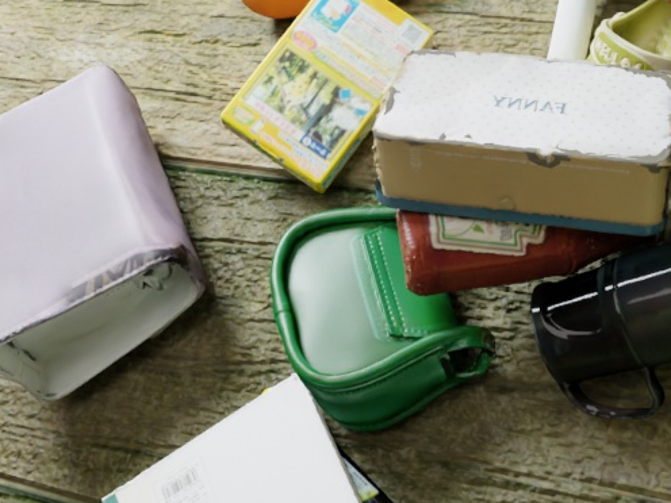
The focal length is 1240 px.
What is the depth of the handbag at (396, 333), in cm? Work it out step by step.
Endpoints: (297, 222), (429, 404)
Real size: about 13.9 cm
Apparent size = sqrt((429 - 297)^2 + (404 - 222)^2) = 225 px
Distance from the camera = focal length * real size / apparent size = 1240 * 13.9 / 225 = 76.6 cm
